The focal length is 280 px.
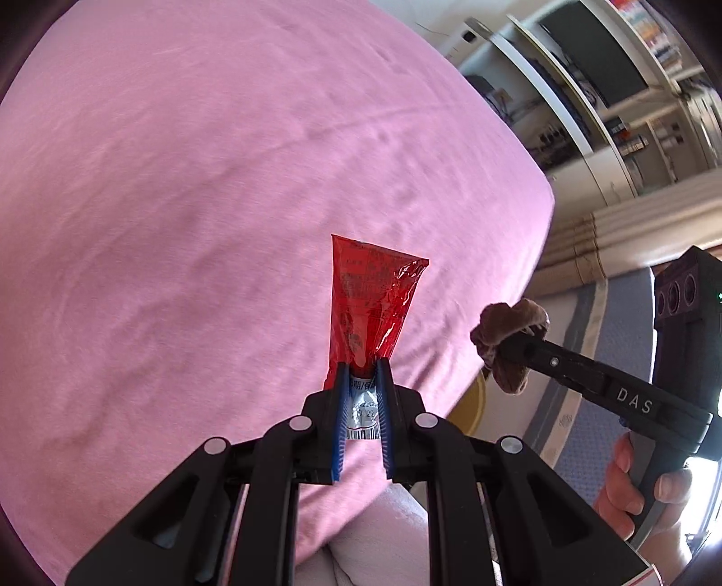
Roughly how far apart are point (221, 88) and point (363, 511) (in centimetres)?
53.4

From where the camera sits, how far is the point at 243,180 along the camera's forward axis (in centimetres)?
24.5

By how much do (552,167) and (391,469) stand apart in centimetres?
139.6

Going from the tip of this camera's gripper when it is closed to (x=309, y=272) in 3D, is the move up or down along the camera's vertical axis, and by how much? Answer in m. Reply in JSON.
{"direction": "up", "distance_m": 0.063}

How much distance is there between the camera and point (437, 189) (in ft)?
1.129

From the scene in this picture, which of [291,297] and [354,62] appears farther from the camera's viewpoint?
[354,62]

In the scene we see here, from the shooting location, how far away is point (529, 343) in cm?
14.1

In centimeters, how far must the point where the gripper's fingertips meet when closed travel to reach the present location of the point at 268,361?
13.2

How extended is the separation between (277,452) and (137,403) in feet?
0.705

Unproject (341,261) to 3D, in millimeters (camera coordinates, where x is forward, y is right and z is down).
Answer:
(130, -9, -19)

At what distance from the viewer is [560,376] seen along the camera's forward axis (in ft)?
0.393

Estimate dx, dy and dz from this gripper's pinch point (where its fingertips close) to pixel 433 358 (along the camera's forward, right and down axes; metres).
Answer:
(0.165, 0.080, 0.027)

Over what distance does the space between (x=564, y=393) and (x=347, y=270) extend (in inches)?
30.67

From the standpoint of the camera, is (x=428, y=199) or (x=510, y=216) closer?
(x=428, y=199)

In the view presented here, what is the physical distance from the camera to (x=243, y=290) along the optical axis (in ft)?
0.768

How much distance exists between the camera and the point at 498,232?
0.377 meters

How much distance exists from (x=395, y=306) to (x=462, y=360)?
0.758 ft

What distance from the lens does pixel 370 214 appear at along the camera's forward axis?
29.8 centimetres

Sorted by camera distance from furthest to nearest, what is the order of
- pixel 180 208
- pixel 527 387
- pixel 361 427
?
1. pixel 527 387
2. pixel 180 208
3. pixel 361 427

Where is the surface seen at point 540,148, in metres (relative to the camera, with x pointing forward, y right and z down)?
(1.076, 0.948, -0.814)

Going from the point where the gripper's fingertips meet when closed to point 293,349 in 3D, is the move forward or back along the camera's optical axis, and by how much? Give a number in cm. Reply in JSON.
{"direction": "forward", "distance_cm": 11.3}

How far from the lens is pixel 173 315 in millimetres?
204

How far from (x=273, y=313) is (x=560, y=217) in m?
1.267

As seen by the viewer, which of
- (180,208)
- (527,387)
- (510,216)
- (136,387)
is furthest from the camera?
(527,387)

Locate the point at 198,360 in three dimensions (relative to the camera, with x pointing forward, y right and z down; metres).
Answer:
(0.208, -0.140, 0.051)

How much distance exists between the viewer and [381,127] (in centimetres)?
32.7

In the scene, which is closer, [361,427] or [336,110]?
[361,427]
